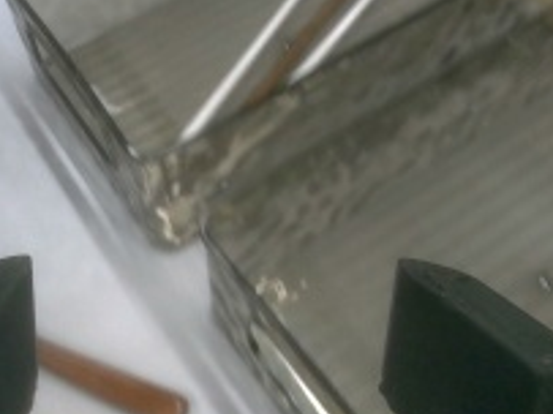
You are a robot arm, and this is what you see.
- Between the point at (499, 396) and the point at (42, 39), which is further from where the shot was taken?
= point at (42, 39)
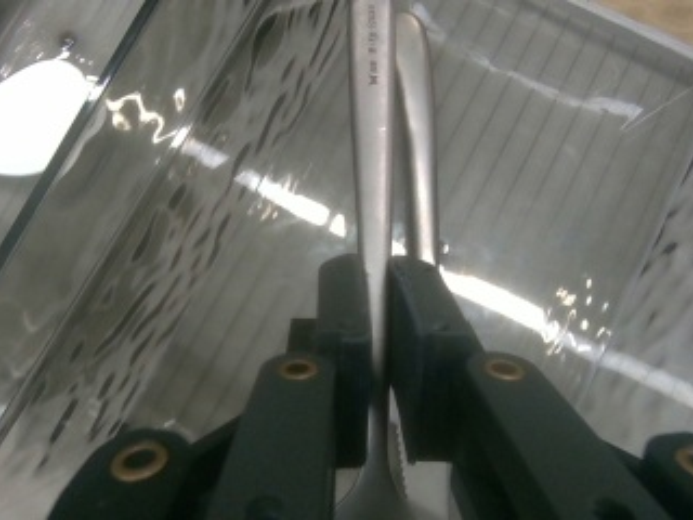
- Between the point at (243, 371) and the point at (687, 347), which is further from where the shot was taken?
= point at (243, 371)
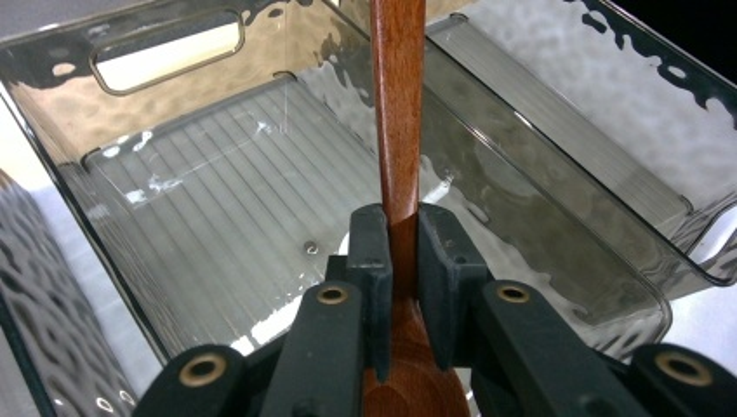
- Between the point at (504, 25) and the point at (350, 150), which is further from where the shot was taken?
= point at (504, 25)
